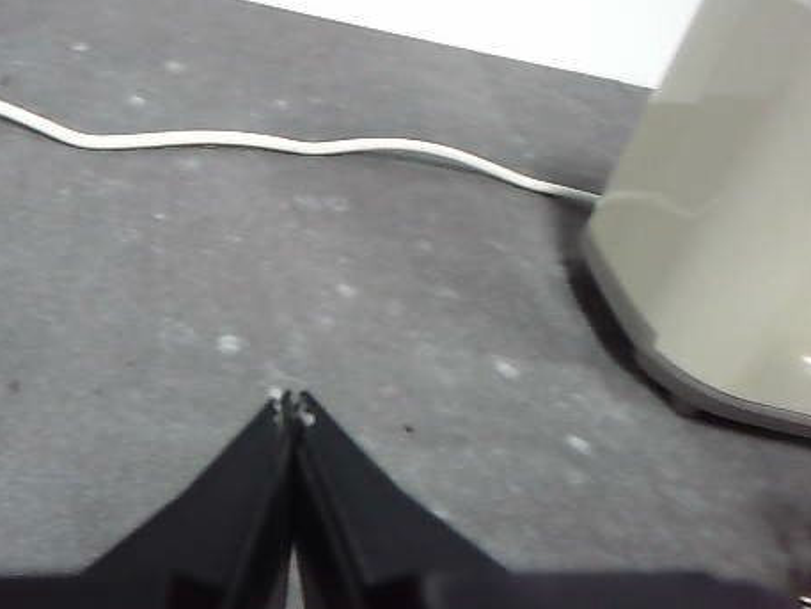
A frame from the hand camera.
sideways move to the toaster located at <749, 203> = 18 centimeters right.
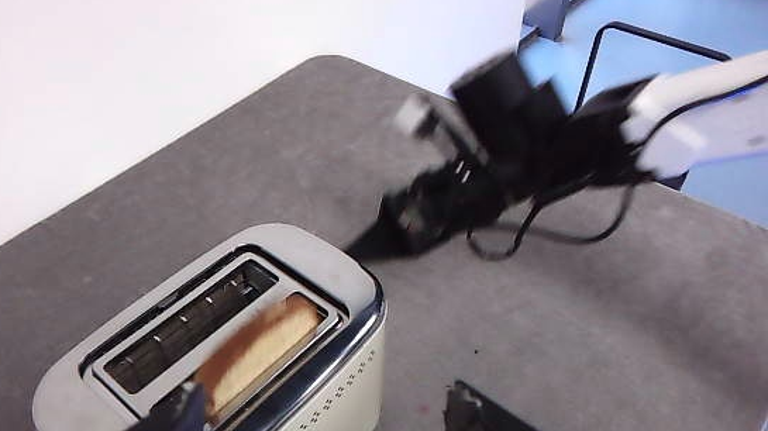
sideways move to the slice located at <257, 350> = 5 centimeters left.
